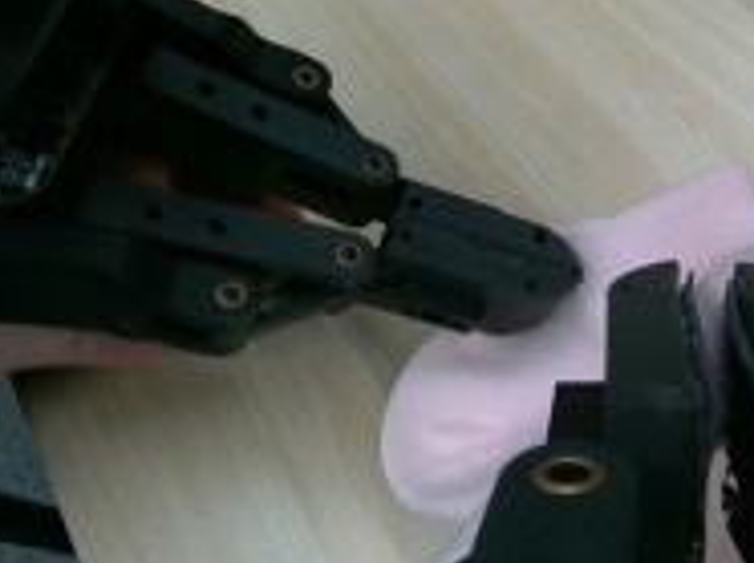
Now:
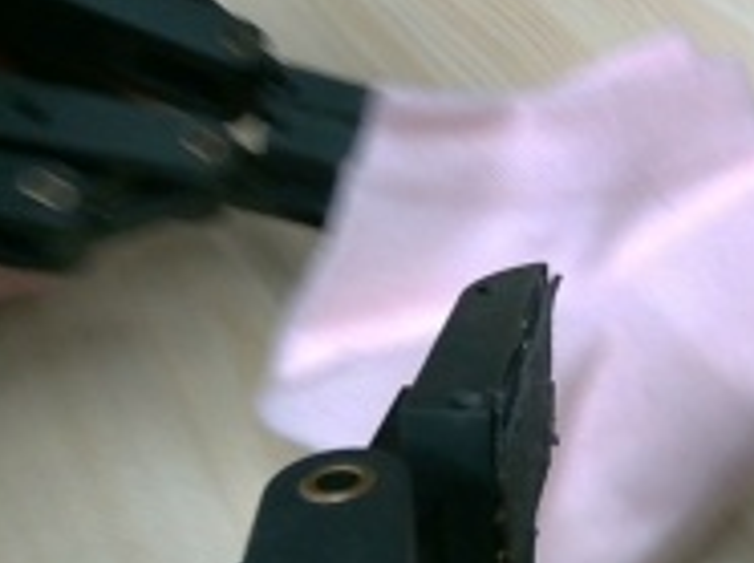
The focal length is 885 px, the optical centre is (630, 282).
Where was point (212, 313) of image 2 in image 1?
[312, 378]
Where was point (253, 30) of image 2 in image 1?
[385, 151]
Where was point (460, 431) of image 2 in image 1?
on the gripper
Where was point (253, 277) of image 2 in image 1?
[349, 347]
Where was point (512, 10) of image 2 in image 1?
[582, 119]
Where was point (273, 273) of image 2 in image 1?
[367, 345]
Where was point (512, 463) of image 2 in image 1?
on the gripper
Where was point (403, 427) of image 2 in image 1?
on the gripper
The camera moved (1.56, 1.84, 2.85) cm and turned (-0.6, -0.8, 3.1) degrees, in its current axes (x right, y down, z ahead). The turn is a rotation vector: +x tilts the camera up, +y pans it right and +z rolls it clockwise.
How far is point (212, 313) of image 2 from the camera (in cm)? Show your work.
In image 1: (312, 378)
Lens distortion: small
Without the rotation = (312, 378) rotated by (0.6, 0.8, -3.1) degrees = (332, 385)
Shift in x = 332 - 212 = 120 px
Pixels from centre = 332 - 630 = -298 px
Depth = (focal length * move right - pixels from centre * move ahead) / shift = (885 * 1.56 - (-298) * 2.85) / 120 = (1380.6 - (-849.3)) / 120 = 2229.9 / 120 = 18.6 cm
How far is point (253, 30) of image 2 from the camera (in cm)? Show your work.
In image 1: (385, 151)
Lens distortion: small
Without the rotation = (385, 151) rotated by (0.6, 0.8, -3.1) degrees = (391, 155)
Shift in x = 391 - 253 = 138 px
Pixels from centre = 391 - 630 = -239 px
Depth = (focal length * move right - pixels from centre * move ahead) / shift = (885 * 1.56 - (-239) * 2.85) / 138 = (1380.6 - (-681.15)) / 138 = 2061.75 / 138 = 14.9 cm
